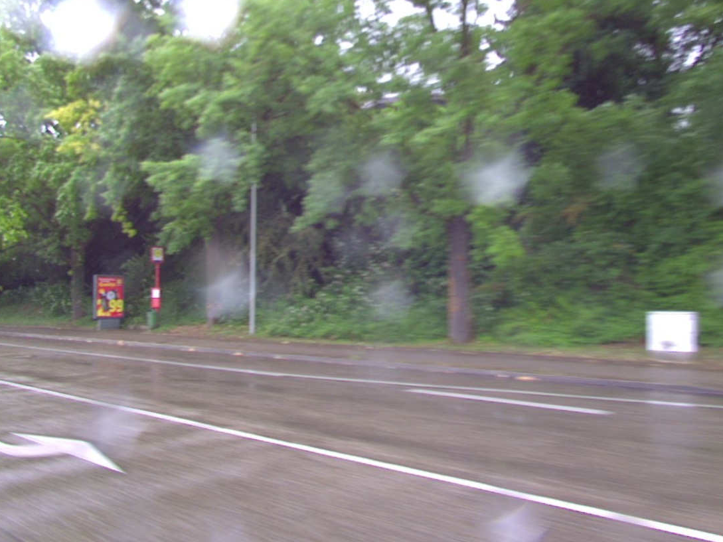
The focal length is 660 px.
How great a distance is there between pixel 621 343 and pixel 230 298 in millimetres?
18343

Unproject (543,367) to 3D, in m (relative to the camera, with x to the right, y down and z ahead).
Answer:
(3.71, 1.90, 13.34)

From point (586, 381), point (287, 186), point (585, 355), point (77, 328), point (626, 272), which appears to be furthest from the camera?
point (77, 328)

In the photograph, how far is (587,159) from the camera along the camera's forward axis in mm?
17836

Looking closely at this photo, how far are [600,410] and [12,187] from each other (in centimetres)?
2519

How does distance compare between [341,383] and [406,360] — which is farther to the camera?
[406,360]

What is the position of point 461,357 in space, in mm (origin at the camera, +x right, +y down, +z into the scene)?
(2313, 1944, 15135)

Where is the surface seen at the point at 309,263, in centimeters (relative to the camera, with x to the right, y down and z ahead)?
(-195, -25, 2505)

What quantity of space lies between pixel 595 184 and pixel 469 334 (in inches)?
202

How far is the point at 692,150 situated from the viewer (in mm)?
16404

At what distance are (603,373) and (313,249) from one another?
14876mm

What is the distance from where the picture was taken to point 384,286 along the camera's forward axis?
2289cm

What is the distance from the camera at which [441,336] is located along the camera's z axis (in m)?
18.1

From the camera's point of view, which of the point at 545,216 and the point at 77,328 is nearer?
the point at 545,216

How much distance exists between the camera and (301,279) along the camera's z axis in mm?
24802

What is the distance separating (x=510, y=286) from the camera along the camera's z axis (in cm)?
1789

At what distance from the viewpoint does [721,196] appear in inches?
613

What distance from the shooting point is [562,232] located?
62.6 feet

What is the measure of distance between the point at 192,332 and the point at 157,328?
2.38m

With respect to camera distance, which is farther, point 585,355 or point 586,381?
point 585,355

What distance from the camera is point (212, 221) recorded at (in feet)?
80.5

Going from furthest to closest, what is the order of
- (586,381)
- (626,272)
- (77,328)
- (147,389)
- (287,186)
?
(77,328), (287,186), (626,272), (586,381), (147,389)

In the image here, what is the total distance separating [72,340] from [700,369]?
21.3m
